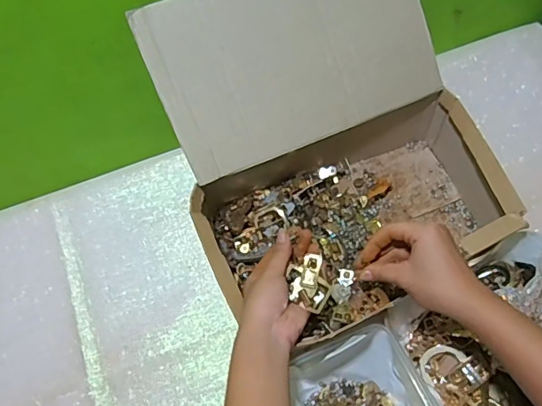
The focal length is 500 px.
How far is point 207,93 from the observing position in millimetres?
555

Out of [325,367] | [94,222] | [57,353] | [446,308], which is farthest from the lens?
[94,222]

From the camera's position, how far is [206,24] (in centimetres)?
54.3

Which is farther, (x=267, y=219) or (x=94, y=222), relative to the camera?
(x=94, y=222)

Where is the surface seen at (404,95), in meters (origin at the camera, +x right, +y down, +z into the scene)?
(0.162, -0.128, 0.593)

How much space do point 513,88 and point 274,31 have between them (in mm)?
396

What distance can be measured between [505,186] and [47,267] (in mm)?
564

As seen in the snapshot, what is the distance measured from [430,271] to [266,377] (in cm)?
16.5

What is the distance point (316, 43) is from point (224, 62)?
106 millimetres

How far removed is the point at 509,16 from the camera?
772 mm

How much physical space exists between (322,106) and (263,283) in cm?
22.3

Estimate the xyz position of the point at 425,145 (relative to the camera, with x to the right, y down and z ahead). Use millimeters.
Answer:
(216, -79, 682)

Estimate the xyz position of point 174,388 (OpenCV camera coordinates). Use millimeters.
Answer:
(-105, 206, 561)

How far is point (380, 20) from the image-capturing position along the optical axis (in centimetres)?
57.6

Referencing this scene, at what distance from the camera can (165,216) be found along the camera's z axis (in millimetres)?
678

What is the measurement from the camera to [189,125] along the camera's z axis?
0.552 metres

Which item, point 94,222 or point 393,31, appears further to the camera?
point 94,222

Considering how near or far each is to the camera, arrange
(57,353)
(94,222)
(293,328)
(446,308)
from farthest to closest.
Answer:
(94,222) > (57,353) > (293,328) > (446,308)

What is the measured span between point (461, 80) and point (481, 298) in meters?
0.442

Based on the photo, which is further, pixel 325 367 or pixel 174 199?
pixel 174 199

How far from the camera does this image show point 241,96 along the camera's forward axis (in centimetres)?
56.1

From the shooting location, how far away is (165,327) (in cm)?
60.3

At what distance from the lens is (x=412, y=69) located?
1.930 feet
